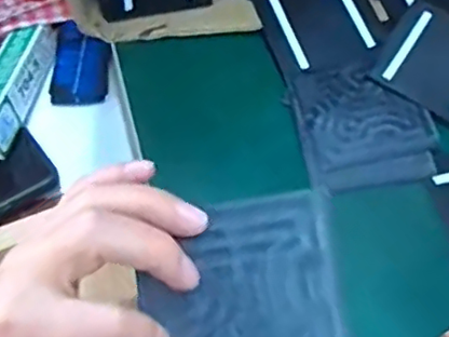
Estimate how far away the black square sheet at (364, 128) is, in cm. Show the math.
Endpoints: (297, 131), (437, 131)
Actual size: about 9.2 cm
Size in the image = 437 - 297 = 140 px
Focal length: about 650 px
Depth = focal length * actual size / size in the image = 650 * 9.2 / 140 = 42.7 cm
